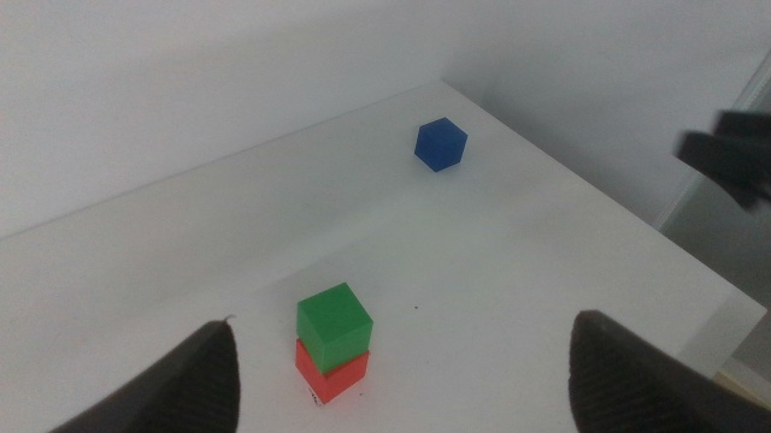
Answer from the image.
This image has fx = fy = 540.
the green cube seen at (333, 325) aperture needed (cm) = 6
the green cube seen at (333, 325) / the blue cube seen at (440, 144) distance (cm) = 37
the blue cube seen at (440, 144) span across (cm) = 8
